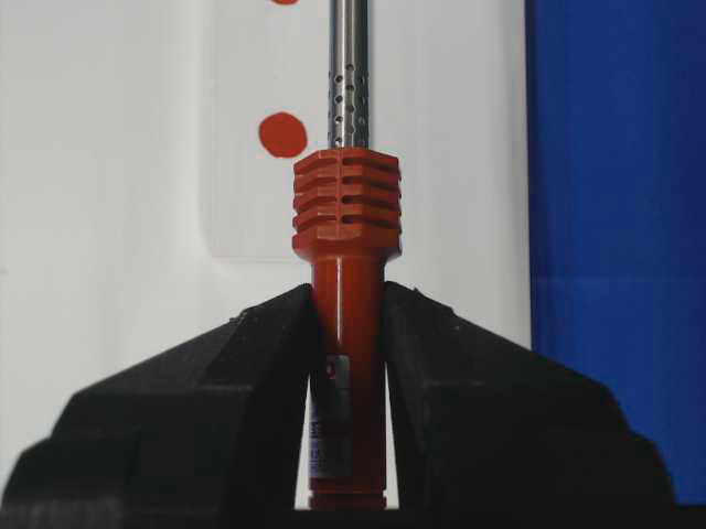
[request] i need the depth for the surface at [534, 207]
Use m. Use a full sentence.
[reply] The distance from the camera to the surface at [534, 207] is 0.334 m.
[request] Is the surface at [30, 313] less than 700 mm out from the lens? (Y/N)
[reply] Y
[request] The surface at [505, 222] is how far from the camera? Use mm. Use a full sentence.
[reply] The camera sees the surface at [505, 222] at a depth of 329 mm.
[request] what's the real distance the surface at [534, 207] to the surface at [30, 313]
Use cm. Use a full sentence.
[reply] The actual distance between the surface at [534, 207] and the surface at [30, 313] is close to 22.8 cm.
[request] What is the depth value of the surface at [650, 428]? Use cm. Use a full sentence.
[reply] The estimated depth of the surface at [650, 428] from the camera is 33.3 cm.
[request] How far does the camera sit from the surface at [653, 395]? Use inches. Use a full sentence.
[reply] From the lens, the surface at [653, 395] is about 13.1 in away.
